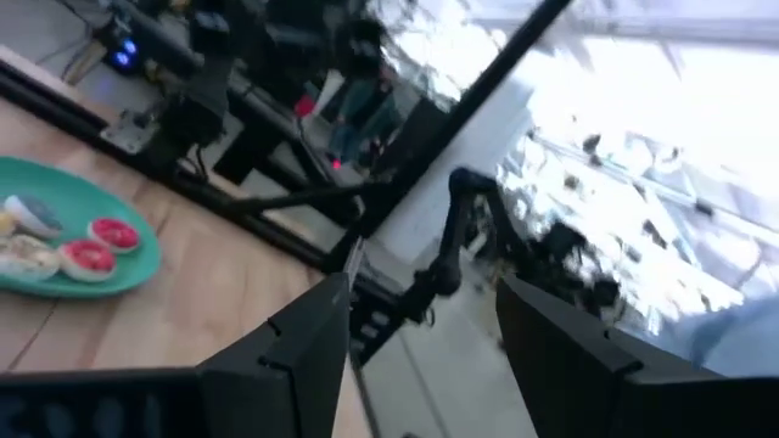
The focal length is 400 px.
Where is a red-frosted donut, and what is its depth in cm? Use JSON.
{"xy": [110, 231], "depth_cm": 42.6}
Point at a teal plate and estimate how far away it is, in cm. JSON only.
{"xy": [79, 201], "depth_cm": 45.2}
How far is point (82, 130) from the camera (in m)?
0.57
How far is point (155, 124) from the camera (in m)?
0.60
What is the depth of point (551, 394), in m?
0.08
